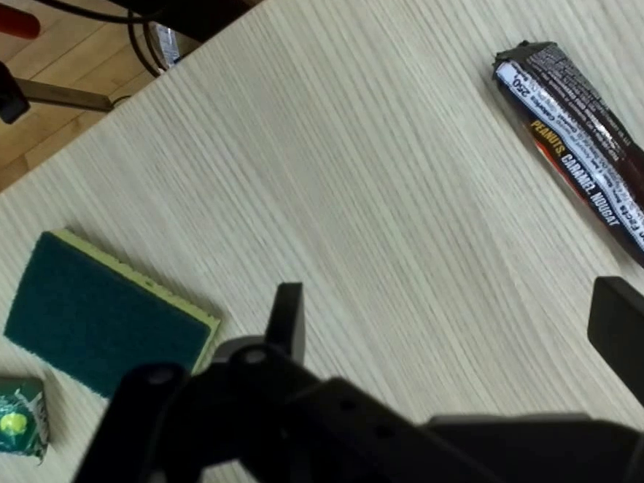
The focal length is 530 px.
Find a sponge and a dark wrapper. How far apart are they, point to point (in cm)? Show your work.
Sponge: at (109, 315), depth ≈ 29.3 cm
Dark wrapper: at (594, 159), depth ≈ 23.0 cm
Gap in the image plane ≈ 24.9 cm
Depth gap = 29.3 - 23.0 = 6.3 cm
Straight-line distance = sqrt(gap in the image plane^2 + depth gap^2) = sqrt(24.9^2 + 6.3^2) = 25.7 cm
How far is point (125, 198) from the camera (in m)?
0.30
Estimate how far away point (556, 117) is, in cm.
22.9
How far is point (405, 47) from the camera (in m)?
0.27
